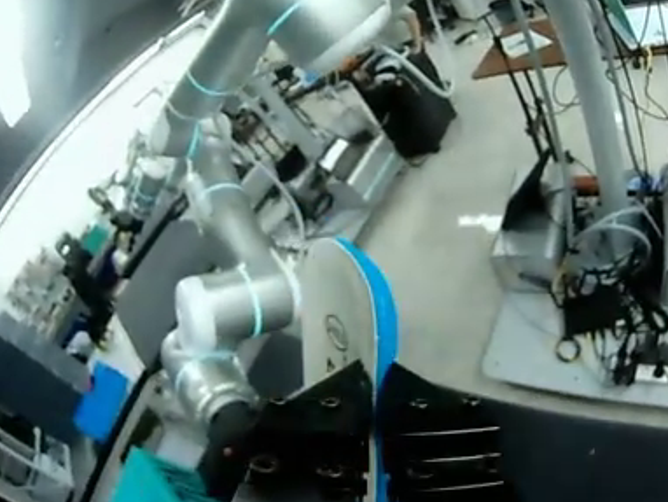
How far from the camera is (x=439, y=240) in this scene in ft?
5.71

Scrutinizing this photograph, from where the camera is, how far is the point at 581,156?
1.49m

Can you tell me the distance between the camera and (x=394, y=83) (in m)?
2.00

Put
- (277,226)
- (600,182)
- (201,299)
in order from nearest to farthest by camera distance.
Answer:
(201,299) → (600,182) → (277,226)

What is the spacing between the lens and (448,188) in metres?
1.96

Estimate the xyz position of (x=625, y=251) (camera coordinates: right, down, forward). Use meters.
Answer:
(0.888, 0.010, 0.879)

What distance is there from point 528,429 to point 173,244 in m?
1.96

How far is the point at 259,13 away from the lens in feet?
1.16

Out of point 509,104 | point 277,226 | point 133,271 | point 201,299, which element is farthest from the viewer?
point 277,226

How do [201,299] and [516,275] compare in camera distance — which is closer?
[201,299]

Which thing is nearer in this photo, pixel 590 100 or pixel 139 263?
pixel 590 100

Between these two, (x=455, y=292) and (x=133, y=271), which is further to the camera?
(x=133, y=271)

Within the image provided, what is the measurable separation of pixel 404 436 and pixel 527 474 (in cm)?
39.4

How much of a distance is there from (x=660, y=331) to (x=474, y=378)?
2.158 feet

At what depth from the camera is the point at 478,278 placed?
1.45 m

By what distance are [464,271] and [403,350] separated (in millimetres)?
426

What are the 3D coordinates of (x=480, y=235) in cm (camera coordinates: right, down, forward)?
(66.3, -6.9, 159.1)

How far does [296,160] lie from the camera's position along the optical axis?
8.105 feet

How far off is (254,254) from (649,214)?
1.05 m

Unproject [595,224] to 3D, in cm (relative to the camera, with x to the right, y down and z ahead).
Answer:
(70.3, -6.5, 81.8)

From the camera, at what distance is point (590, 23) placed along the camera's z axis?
1.711ft

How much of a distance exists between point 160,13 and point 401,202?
456.8 cm

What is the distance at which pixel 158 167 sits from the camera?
1295mm
